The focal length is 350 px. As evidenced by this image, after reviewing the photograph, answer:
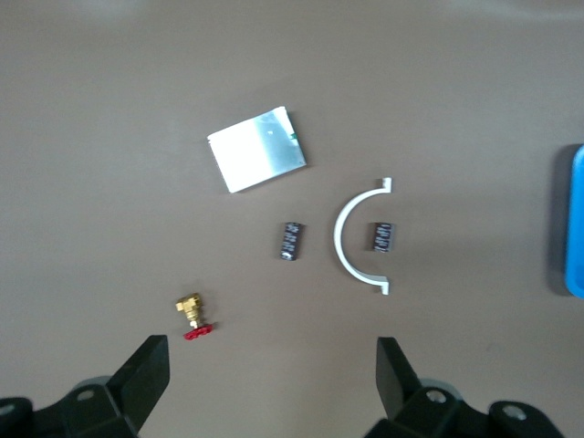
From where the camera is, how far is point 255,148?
56.8 centimetres

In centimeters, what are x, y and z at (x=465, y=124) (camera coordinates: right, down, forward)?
(28.8, -16.6, 59.3)

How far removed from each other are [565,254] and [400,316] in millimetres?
308

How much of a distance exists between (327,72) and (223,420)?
66.4 centimetres

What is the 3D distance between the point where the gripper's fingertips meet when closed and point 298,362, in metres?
0.529

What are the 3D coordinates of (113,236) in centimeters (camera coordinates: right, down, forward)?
(-32.5, 2.5, 63.2)

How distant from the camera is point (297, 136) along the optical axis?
0.602 m

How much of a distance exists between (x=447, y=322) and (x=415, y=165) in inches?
11.40

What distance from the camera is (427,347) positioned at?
2.116 feet

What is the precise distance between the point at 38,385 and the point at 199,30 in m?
0.719

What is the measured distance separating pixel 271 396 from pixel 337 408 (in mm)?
126

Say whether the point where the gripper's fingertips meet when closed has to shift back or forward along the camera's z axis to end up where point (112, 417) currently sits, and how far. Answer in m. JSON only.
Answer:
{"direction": "back", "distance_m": 0.072}

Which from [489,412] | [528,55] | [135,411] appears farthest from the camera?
[528,55]

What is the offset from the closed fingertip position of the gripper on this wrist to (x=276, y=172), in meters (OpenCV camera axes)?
(-0.019, -0.145, 0.408)

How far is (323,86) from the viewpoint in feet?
1.938

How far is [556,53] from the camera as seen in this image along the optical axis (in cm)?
57.5

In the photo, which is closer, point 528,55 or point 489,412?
point 489,412

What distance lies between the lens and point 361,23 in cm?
57.7

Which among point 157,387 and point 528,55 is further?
point 528,55

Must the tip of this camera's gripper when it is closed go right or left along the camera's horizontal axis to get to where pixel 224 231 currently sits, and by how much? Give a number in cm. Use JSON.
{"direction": "left", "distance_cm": 11.5}

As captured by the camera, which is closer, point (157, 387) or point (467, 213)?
point (157, 387)

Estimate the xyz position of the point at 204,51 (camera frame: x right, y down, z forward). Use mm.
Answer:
(-151, -286, 588)

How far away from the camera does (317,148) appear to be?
604 millimetres

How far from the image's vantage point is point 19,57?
594 millimetres

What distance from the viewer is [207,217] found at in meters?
0.624

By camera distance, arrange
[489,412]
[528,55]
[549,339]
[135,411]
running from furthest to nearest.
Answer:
1. [549,339]
2. [528,55]
3. [135,411]
4. [489,412]

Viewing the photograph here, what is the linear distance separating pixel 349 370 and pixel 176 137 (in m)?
0.521
